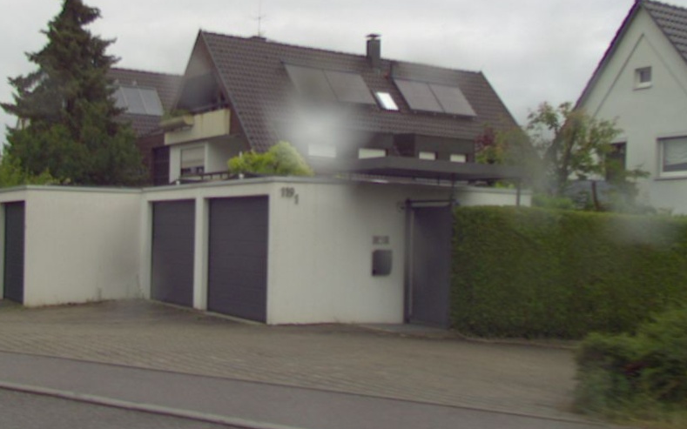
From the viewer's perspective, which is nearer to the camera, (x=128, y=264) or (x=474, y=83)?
(x=128, y=264)

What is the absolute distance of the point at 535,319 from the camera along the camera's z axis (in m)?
15.1

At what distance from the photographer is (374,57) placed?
136 ft

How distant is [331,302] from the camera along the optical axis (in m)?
15.0

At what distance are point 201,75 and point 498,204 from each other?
77.8ft

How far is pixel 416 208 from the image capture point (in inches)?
615

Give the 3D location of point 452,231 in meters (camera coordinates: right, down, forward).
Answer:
(1.77, 0.29, 14.97)

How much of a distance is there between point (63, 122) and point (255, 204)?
20563 millimetres

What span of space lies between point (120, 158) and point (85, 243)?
36.0 ft

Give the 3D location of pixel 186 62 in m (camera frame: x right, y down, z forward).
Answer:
(-6.80, -6.40, 37.11)

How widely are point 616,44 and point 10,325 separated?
20.9 m

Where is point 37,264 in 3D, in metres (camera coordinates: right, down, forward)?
(-6.49, 1.02, 17.79)

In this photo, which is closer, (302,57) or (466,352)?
(466,352)

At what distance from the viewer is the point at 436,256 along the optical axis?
15.2 m

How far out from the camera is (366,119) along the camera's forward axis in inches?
1503

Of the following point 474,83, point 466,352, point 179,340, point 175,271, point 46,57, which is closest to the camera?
point 179,340

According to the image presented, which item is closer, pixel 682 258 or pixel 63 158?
pixel 682 258

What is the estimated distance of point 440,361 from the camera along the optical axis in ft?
34.9

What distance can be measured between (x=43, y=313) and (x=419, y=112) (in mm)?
26484

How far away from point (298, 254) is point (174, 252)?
441cm

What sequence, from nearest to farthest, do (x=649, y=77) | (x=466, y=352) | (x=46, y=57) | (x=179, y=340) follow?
(x=179, y=340), (x=466, y=352), (x=649, y=77), (x=46, y=57)

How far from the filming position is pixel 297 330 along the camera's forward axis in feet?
45.2

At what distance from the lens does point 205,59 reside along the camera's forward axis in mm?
36089
